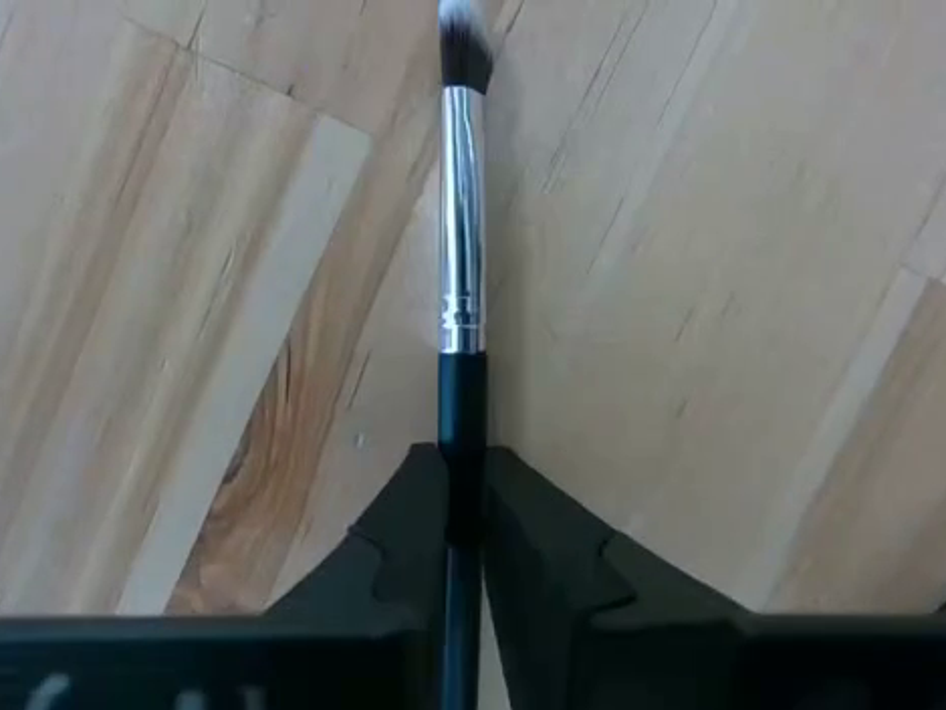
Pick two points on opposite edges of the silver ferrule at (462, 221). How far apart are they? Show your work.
Physical span ≈ 3.5 cm
Opposite edges: (462, 87), (462, 351)
Apparent span = 351 − 87 = 264 px
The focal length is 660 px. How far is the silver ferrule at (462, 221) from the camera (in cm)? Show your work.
Distance = focal length × physical span ÷ apparent span = 660 × 3.5 ÷ 264 = 8.8 cm
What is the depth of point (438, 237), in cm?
9.0
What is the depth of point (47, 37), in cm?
8.6
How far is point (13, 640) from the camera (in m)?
0.034
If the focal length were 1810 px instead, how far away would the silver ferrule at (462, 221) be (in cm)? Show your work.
Distance = focal length × physical span ÷ apparent span = 1810 × 3.5 ÷ 264 = 24.0 cm
